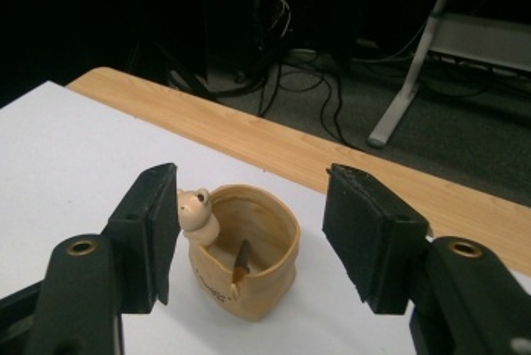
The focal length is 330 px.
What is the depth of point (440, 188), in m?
0.352
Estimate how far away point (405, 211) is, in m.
0.076
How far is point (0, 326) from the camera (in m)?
0.064
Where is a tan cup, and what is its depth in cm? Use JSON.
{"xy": [256, 220], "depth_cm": 26.6}
